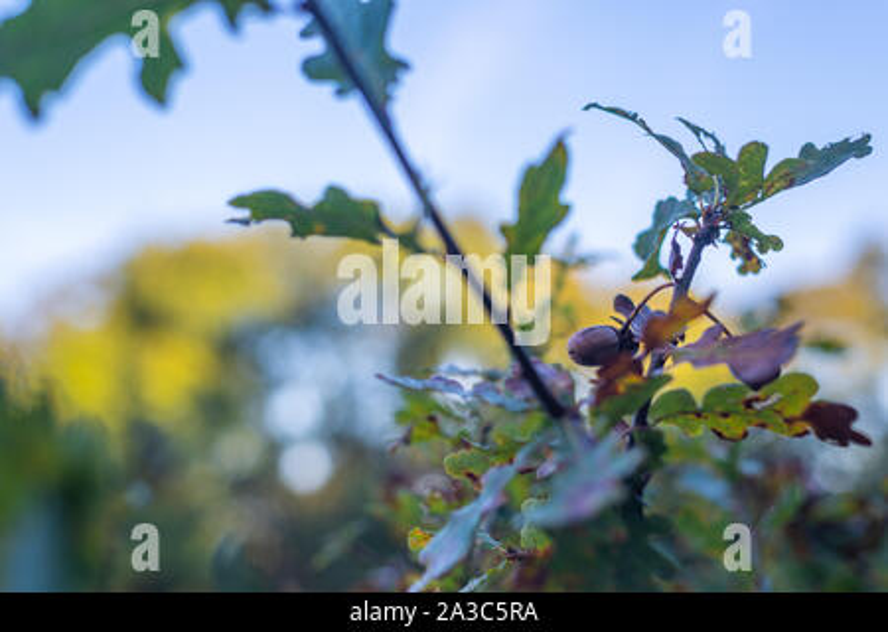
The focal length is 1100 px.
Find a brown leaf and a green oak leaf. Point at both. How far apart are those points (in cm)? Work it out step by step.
Brown leaf: at (744, 352), depth ≈ 39.2 cm
Green oak leaf: at (760, 411), depth ≈ 41.5 cm
Gap in the image plane ≈ 2.6 cm
Depth gap = 41.5 − 39.2 = 2.3 cm
Straight-line distance = √(gap in the image plane² + depth gap²) = √(2.6² + 2.3²) = 3.5 cm
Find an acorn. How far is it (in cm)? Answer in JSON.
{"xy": [594, 346], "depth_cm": 43.5}
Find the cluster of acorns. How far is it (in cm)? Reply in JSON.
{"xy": [610, 336], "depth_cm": 43.7}
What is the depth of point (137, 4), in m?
0.380
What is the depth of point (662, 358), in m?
0.419
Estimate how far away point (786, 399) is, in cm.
41.4
